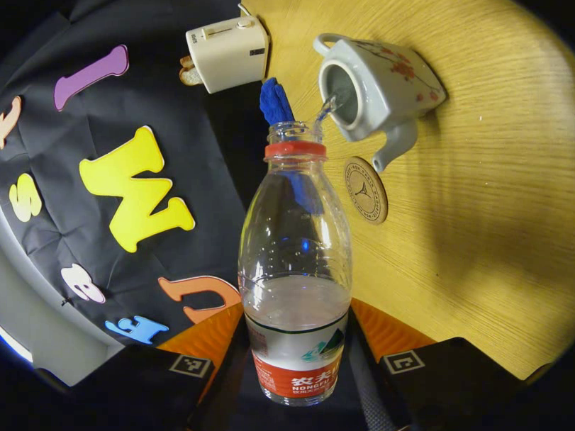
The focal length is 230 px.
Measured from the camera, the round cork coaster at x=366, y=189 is twenty-five centimetres away.
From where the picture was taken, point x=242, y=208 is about fifty-seven centimetres away.
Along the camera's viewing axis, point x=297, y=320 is nine centimetres out.
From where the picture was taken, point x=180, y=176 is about fifty-three centimetres away.
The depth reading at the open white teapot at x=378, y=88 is eight centimetres.
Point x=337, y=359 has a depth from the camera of ten centimetres.
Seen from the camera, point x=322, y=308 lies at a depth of ten centimetres.
